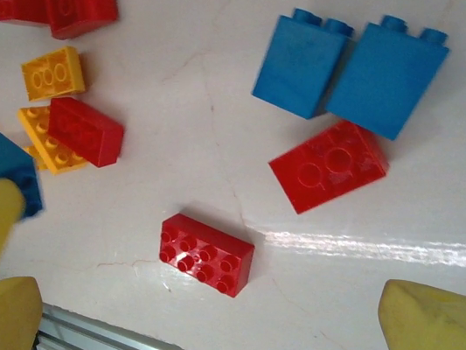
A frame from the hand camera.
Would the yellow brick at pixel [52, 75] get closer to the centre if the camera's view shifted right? no
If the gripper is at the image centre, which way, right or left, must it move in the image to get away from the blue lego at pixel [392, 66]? left
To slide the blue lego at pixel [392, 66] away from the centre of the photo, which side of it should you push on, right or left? left
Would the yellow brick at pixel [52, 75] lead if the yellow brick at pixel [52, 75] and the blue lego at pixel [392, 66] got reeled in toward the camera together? no
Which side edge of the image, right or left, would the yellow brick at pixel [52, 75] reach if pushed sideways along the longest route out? right
